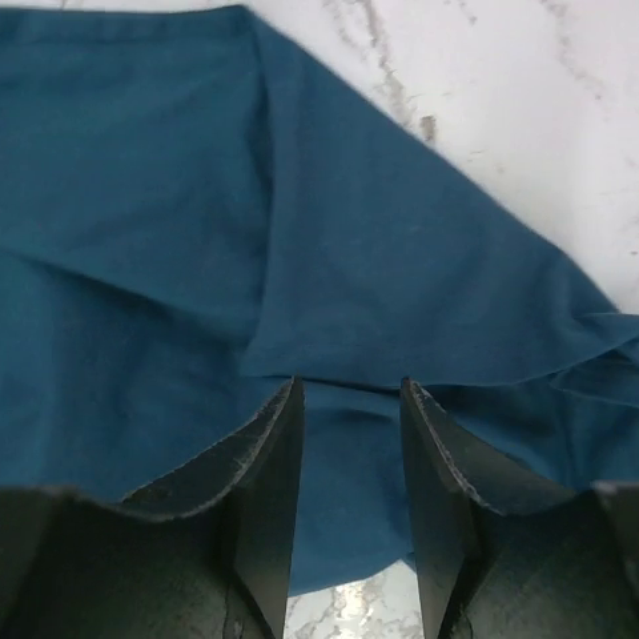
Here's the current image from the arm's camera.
> Would a move to the left bring the gripper in line with the cloth seen at (184,222)?
Yes.
> Please estimate how far the cloth seen at (184,222) lies ahead of the gripper tips along its pointing axis.
About 10.0 cm.
